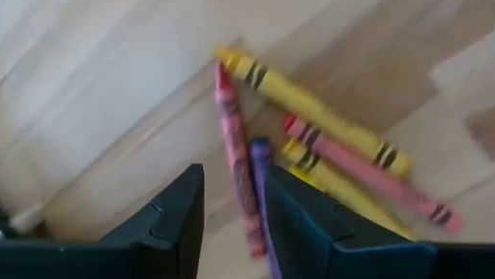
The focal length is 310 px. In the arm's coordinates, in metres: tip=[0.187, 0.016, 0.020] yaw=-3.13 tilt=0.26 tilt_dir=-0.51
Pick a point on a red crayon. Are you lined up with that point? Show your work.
Red crayon: pixel (231, 119)
Going straight down, the gripper lands at: (248, 153)
Gap right in the picture: about -0.007 m
Gap up in the picture: about 0.015 m
Picture right, in the arm's axes = (cos(yaw), sin(yaw)) = (cos(-3.13), sin(-3.13)) = (-1.000, -0.012)
Picture up, in the arm's axes = (-sin(yaw), cos(yaw)) = (0.012, -1.000)
Move = gap right * picture right + gap up * picture up = -0.007 * (-1.000, -0.012) + 0.015 * (0.012, -1.000) = (0.007, -0.015) m
Target = tip + move = (0.187, 0.016) + (0.007, -0.015) = (0.194, 0.001) m
Distance to move = sqrt(0.007^2 + (-0.015)^2) = 0.017 m
Lined up (within 0.02 m)? 0.017 < 0.02, so yes
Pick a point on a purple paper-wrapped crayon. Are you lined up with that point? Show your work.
Purple paper-wrapped crayon: pixel (259, 143)
Going straight down, the gripper lands at: (248, 153)
Gap right in the picture: about 0.005 m
Gap up in the picture: about 0.005 m
Picture right, in the arm's axes = (cos(yaw), sin(yaw)) = (cos(-3.13), sin(-3.13)) = (-1.000, -0.012)
Picture up, in the arm's axes = (-sin(yaw), cos(yaw)) = (0.012, -1.000)
Move = gap right * picture right + gap up * picture up = 0.005 * (-1.000, -0.012) + 0.005 * (0.012, -1.000) = (-0.005, -0.005) m
Target = tip + move = (0.187, 0.016) + (-0.005, -0.005) = (0.182, 0.011) m
Distance to move = sqrt((-0.005)^2 + (-0.005)^2) = 0.007 m
Lined up (within 0.02 m)? 0.007 < 0.02, so yes
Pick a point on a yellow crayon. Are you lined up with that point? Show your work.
Yellow crayon: pixel (266, 80)
Going straight down, the gripper lands at: (248, 153)
Gap right in the picture: about 0.007 m
Gap up in the picture: about 0.032 m
Picture right, in the arm's axes = (cos(yaw), sin(yaw)) = (cos(-3.13), sin(-3.13)) = (-1.000, -0.012)
Picture up, in the arm's axes = (-sin(yaw), cos(yaw)) = (0.012, -1.000)
Move = gap right * picture right + gap up * picture up = 0.007 * (-1.000, -0.012) + 0.032 * (0.012, -1.000) = (-0.007, -0.032) m
Target = tip + move = (0.187, 0.016) + (-0.007, -0.032) = (0.180, -0.016) m
Distance to move = sqrt((-0.007)^2 + (-0.032)^2) = 0.033 m
Lined up (within 0.02 m)? 0.033 >= 0.02, so no
